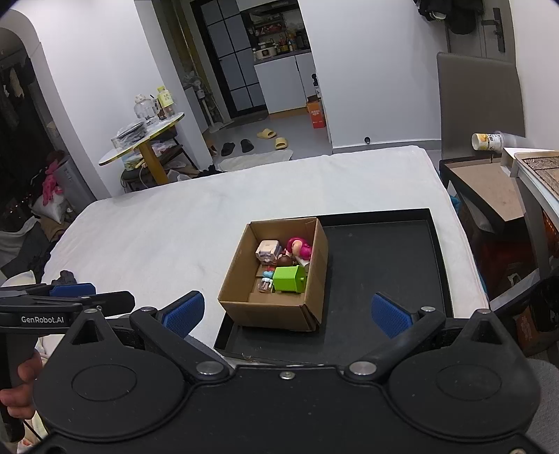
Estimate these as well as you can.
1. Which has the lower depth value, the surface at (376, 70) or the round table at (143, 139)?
the round table at (143, 139)
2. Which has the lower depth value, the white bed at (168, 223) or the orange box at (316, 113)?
the white bed
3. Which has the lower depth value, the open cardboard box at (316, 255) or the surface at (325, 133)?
the open cardboard box at (316, 255)
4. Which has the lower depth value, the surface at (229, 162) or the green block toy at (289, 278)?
the green block toy at (289, 278)
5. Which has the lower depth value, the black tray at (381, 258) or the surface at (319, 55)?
the black tray at (381, 258)
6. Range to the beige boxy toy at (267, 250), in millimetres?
550 mm
